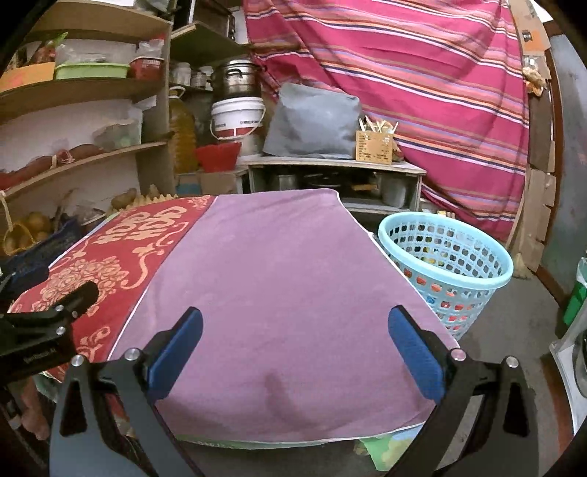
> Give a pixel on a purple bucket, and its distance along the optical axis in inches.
I don't see the purple bucket anywhere in the frame.
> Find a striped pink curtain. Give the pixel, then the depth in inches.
x=421, y=73, 33.0 inches
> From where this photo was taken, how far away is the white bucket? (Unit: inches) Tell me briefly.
Close to 39.8 inches.
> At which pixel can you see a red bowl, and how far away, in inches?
x=218, y=154, 35.8 inches
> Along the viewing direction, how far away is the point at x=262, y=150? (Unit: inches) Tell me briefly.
45.8 inches.
